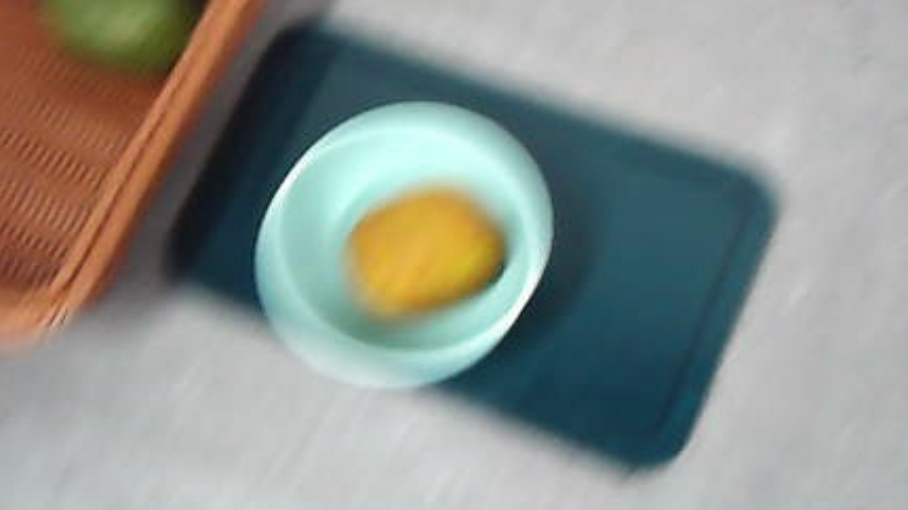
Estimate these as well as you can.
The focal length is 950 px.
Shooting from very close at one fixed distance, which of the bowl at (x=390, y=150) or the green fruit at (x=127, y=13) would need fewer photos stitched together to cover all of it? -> The green fruit
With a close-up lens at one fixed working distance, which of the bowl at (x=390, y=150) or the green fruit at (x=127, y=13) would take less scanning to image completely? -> The green fruit
